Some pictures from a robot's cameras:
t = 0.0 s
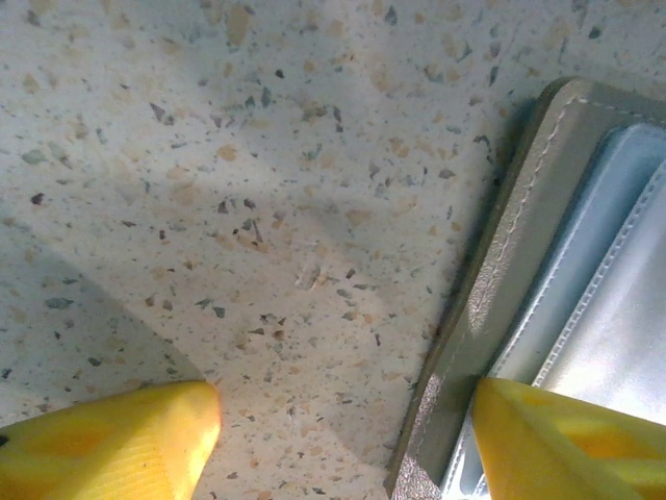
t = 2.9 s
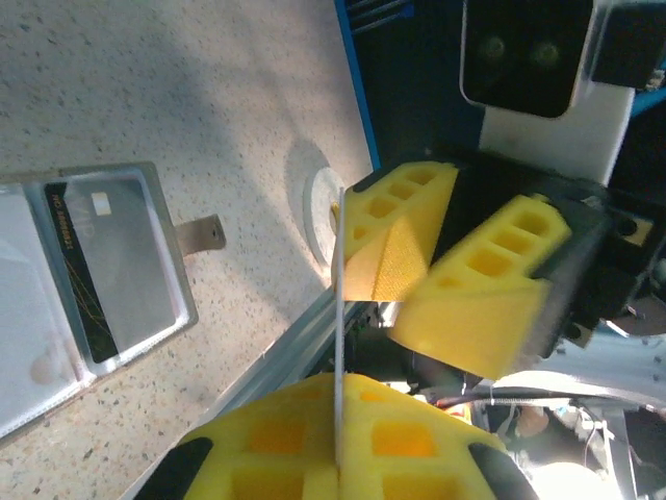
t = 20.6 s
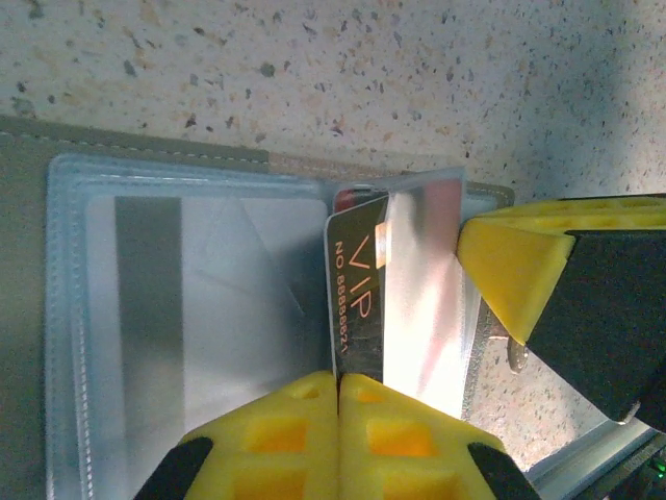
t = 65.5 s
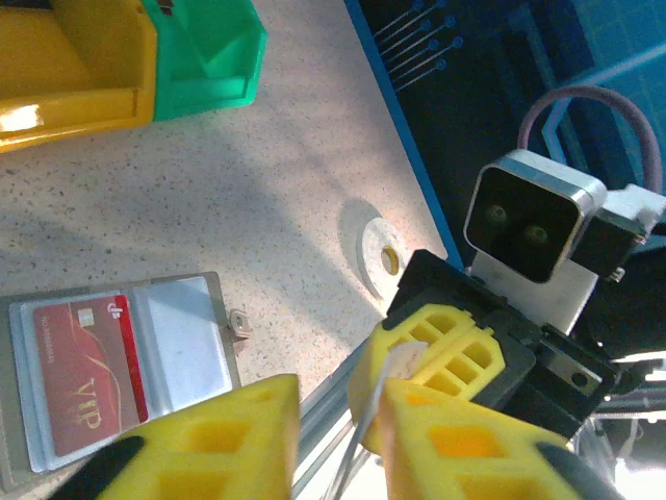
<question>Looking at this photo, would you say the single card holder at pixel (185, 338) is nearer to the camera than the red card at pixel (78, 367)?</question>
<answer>No</answer>
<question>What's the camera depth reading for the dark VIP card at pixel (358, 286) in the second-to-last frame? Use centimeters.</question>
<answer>9.7 cm</answer>
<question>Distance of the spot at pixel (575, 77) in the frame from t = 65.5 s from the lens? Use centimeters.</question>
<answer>61.2 cm</answer>
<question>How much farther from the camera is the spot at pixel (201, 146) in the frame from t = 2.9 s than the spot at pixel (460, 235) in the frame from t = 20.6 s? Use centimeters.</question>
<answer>15.0 cm</answer>
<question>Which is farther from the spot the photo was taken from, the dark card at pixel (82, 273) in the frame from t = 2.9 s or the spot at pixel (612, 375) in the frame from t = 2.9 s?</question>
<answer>The spot at pixel (612, 375) in the frame from t = 2.9 s</answer>
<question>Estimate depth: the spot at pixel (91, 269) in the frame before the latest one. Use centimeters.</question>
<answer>8.4 cm</answer>
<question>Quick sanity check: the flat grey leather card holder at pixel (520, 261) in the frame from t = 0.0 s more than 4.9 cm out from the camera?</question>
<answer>Yes</answer>
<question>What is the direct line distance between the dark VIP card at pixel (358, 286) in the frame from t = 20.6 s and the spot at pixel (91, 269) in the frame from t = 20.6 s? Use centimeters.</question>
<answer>5.8 cm</answer>
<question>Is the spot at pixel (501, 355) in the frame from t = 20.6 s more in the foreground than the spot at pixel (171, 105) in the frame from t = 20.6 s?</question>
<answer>No</answer>
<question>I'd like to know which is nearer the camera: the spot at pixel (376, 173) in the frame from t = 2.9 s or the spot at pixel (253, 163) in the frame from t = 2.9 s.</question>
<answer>The spot at pixel (376, 173) in the frame from t = 2.9 s</answer>
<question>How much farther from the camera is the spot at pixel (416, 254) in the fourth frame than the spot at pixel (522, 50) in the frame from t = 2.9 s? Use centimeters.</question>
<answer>7.2 cm</answer>
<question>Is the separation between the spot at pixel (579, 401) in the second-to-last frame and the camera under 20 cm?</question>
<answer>No</answer>
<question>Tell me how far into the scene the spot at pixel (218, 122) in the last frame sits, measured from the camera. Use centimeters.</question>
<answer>39.8 cm</answer>
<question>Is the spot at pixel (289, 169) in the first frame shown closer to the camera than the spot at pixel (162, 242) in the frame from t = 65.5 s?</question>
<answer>Yes</answer>
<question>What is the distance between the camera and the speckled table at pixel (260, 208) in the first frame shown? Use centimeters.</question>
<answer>7.4 cm</answer>
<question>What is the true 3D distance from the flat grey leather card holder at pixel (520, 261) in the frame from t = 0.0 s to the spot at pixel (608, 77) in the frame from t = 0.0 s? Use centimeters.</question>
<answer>3.7 cm</answer>
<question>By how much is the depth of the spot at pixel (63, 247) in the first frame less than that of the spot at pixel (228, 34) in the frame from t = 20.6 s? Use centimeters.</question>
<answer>2.0 cm</answer>
